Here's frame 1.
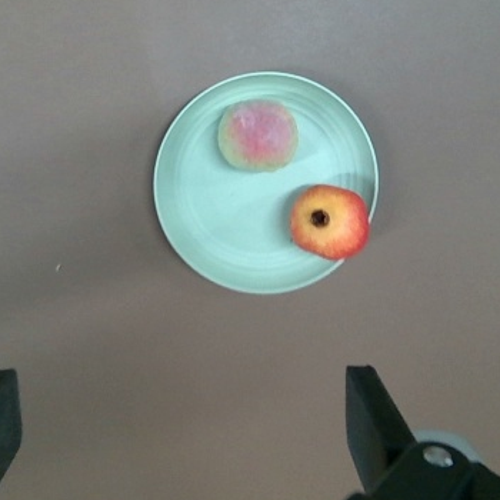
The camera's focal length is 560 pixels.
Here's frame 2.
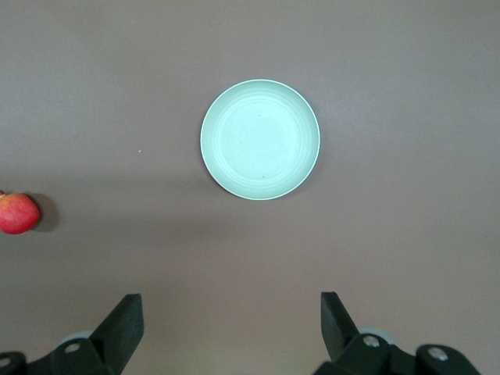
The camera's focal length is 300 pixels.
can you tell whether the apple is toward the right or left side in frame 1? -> Right
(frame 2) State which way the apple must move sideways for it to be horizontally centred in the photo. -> Right
